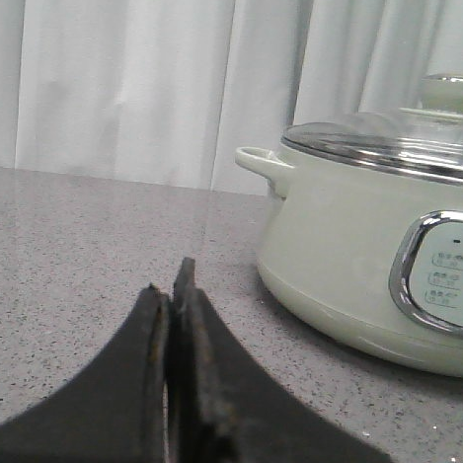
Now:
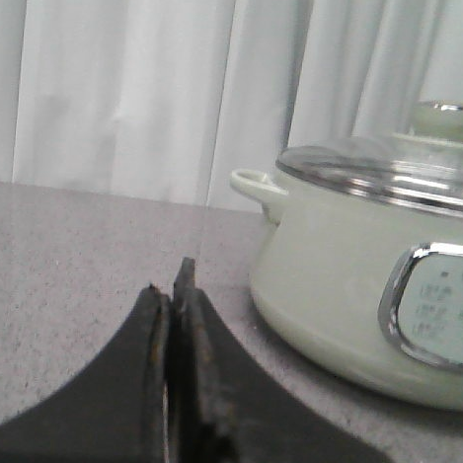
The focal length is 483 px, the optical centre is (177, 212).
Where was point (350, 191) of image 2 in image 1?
[358, 162]
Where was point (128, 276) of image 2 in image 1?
[133, 256]
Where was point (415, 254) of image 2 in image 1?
[425, 221]
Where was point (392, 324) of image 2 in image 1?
[403, 292]
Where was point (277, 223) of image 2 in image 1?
[284, 197]
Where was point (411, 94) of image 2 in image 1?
[416, 75]
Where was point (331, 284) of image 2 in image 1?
[340, 255]
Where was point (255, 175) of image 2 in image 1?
[260, 152]
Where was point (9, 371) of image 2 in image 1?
[15, 344]
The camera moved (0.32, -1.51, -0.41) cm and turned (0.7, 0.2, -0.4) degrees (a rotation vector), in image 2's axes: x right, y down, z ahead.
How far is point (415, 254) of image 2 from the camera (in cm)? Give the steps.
Match in image 1: (425, 221)
Lens distortion: small
Without the rotation = (425, 221) rotated by (-0.7, -0.2, 0.4) degrees = (423, 229)
Disparity in y = 229 − 254 = -25 px
Pixels from centre = 229 − 212 = 17 px
Depth = (focal length × move down − pixels from centre × move ahead) ÷ disparity = (483 × (-1.51) − 17 × (-0.41)) ÷ (-25) = (-729.33 − (-6.97)) ÷ (-25) = -722.36 ÷ (-25) = 28.9 cm
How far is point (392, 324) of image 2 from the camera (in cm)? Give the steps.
Match in image 1: (403, 292)
Lens distortion: small
Without the rotation = (403, 292) rotated by (-0.7, -0.2, 0.4) degrees = (401, 300)
Disparity in y = 300 − 324 = -24 px
Pixels from centre = 300 − 212 = 88 px
Depth = (focal length × move down − pixels from centre × move ahead) ÷ disparity = (483 × (-1.51) − 88 × (-0.41)) ÷ (-24) = (-729.33 − (-36.08)) ÷ (-24) = -693.25 ÷ (-24) = 28.9 cm
